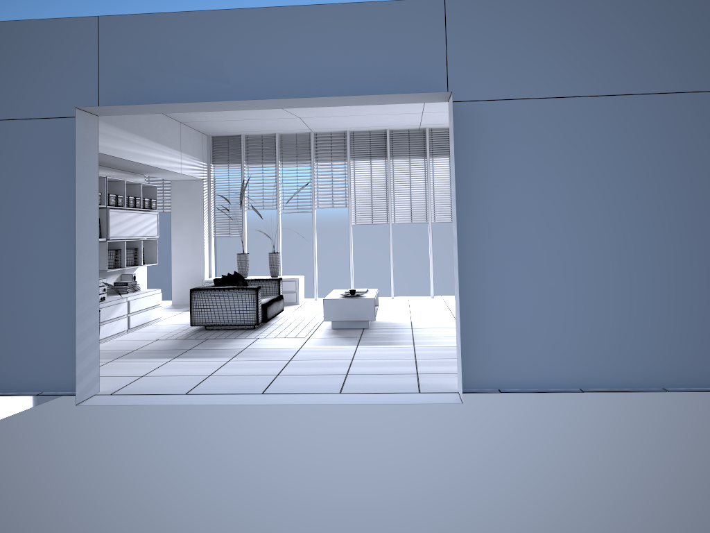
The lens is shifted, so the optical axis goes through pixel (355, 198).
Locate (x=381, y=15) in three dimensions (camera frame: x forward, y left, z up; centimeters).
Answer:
(487, -21, 145)

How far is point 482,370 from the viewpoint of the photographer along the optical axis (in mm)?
4668

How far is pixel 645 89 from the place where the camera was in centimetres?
468

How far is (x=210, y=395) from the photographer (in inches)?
186

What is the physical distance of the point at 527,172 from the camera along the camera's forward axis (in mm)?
4718

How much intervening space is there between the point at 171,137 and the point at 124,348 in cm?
376

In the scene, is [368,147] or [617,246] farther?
[368,147]

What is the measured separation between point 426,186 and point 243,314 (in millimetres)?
4608

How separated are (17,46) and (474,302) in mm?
4273

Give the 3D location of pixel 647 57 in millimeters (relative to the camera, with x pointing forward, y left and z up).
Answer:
(4695, -2245, 1084)

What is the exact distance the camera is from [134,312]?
26.6 feet

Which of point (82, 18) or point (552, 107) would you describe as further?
point (82, 18)

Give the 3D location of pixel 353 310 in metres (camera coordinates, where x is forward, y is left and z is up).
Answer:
(7.63, 0.02, -1.40)

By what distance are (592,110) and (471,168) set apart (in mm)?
1021

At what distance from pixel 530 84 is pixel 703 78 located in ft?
4.24

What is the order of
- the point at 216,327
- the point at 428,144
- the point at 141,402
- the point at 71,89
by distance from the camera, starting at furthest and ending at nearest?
the point at 428,144 → the point at 216,327 → the point at 71,89 → the point at 141,402

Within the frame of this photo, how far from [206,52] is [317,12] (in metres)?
0.96

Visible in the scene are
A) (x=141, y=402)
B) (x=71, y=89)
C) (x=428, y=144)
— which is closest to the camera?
(x=141, y=402)

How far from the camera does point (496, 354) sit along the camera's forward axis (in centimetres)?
467

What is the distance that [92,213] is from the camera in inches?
191

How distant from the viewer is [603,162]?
468 cm

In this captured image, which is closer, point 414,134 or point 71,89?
point 71,89

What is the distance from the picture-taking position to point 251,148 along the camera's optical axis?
11.5 meters
